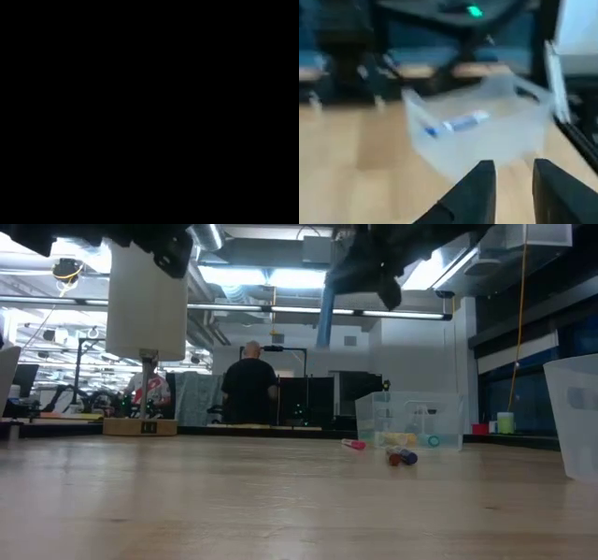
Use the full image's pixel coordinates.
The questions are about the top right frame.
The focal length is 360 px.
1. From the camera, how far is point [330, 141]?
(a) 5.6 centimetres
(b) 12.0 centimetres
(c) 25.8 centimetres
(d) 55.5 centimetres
(d) 55.5 centimetres
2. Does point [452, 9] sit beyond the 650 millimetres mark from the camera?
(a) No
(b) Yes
(b) Yes
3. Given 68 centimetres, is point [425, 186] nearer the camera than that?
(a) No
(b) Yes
(b) Yes
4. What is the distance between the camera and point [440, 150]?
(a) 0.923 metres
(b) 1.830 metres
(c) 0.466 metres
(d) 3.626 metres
(c) 0.466 metres
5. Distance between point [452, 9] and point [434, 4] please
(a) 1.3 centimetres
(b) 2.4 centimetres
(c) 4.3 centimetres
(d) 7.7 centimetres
(d) 7.7 centimetres
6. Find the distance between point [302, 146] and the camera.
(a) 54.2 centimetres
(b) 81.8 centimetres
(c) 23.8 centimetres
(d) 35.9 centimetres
(a) 54.2 centimetres
